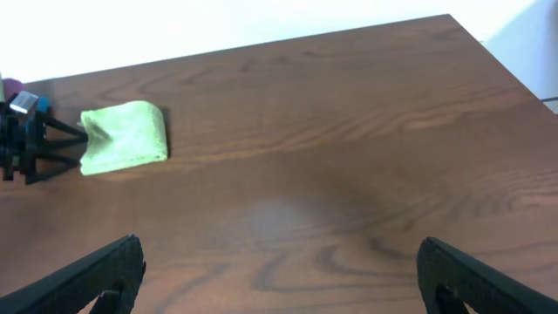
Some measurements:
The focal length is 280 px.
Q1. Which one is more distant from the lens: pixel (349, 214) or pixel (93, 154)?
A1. pixel (93, 154)

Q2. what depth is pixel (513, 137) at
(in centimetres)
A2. 48.7

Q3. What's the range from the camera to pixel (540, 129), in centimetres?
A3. 49.2

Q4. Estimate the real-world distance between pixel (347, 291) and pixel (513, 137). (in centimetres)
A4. 40.1

